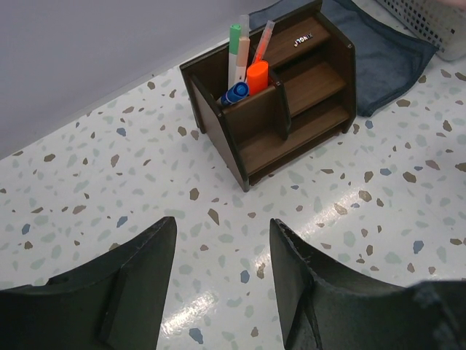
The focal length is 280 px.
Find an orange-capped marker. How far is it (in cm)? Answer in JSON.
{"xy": [258, 72], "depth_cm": 30.2}
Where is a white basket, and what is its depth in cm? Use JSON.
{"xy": [439, 23], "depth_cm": 43.8}
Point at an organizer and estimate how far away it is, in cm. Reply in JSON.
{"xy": [306, 106], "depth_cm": 35.8}
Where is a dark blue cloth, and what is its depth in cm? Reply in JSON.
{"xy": [392, 58], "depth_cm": 47.3}
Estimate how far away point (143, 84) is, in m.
0.51
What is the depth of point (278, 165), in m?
0.41
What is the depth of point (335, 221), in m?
0.38
